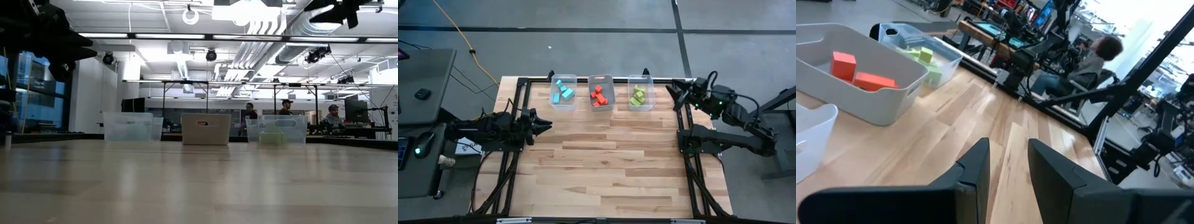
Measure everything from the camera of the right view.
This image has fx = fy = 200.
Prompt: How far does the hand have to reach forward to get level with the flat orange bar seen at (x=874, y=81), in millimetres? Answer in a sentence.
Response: Along the gripper's pointing direction, the flat orange bar seen at (x=874, y=81) lies ahead of the fingertips by 244 mm.

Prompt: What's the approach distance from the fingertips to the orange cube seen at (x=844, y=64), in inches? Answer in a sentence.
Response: The forward offset of the orange cube seen at (x=844, y=64) from the gripper's fingertips along the tool axis is 9.1 in.

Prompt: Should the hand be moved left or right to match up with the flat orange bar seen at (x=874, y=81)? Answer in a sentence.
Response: Horizontally, the flat orange bar seen at (x=874, y=81) is offset from the gripper to the left.

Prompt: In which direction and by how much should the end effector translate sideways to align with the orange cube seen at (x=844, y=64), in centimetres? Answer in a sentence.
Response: In the left-right direction, the orange cube seen at (x=844, y=64) is displaced from the claw by 25.6 cm to the left.

